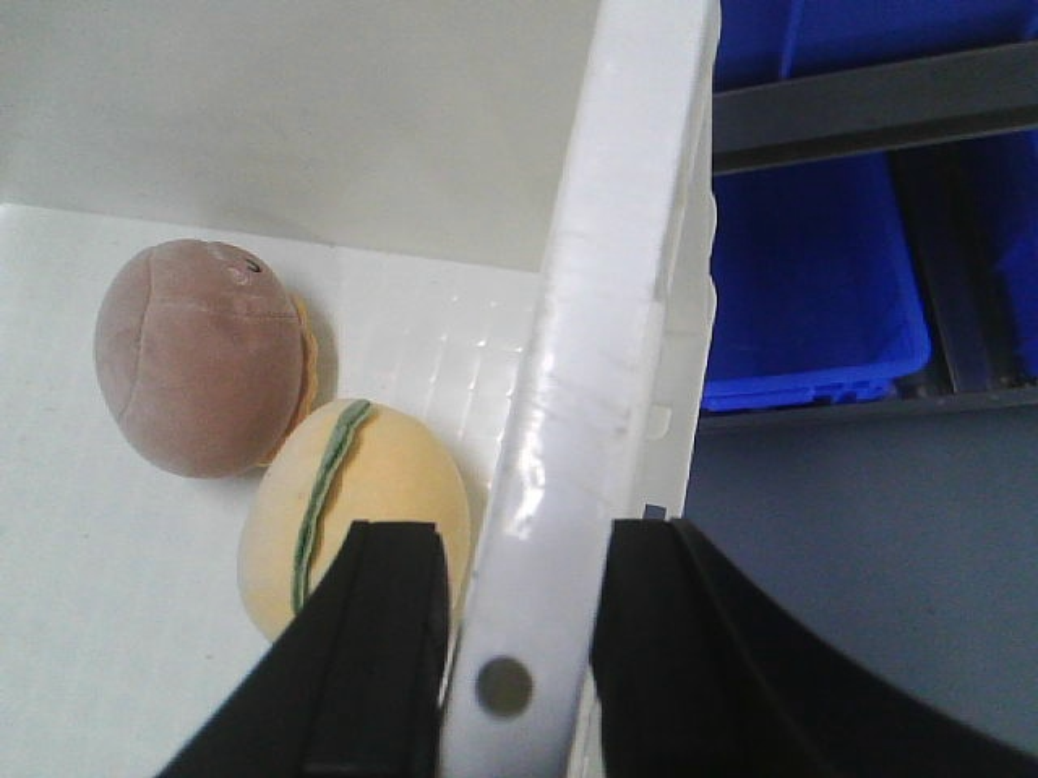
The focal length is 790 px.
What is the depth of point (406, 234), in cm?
33.0
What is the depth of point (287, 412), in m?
0.319
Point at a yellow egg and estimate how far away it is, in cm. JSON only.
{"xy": [398, 474], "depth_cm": 26.9}
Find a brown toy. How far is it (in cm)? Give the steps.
Position in the image: (203, 341)
Opposite edges: (205, 242), (205, 475)
Size in the image = 475 - 242 = 233 px
Real size ≈ 9.1 cm
Distance = focal length · real size / size in the image = 790 · 9.1 / 233 = 30.9 cm
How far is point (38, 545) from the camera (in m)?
0.360
